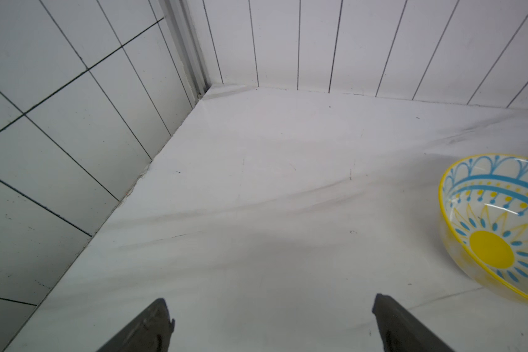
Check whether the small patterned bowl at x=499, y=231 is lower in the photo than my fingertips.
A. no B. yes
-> A.
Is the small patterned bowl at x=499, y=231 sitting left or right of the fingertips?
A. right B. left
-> A.
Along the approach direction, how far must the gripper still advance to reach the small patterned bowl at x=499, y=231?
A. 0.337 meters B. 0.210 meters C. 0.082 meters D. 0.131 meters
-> C.
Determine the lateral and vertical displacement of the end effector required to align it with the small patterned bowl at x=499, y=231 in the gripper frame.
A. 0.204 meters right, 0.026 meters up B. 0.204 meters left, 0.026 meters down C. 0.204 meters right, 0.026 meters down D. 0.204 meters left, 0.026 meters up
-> C.
